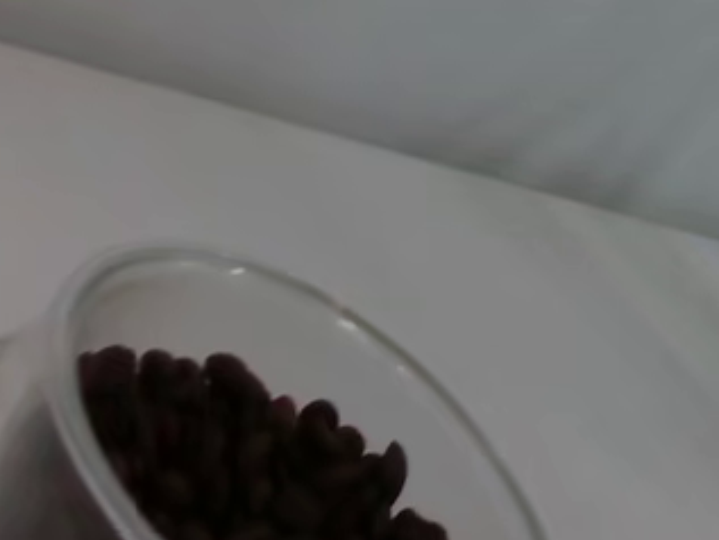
Tell me the distance from the viewpoint to the beans seen at <280, 504>. Measure in m. Format: JSON
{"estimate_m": 0.222}

Compare the depth of the point at <53, 293> and the point at <504, 218>. Which is farther? Format: JSON
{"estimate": "point at <504, 218>"}

Measured from the camera, is the point at <629, 200> farther than the point at <252, 10>? Format: JSON
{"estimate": true}

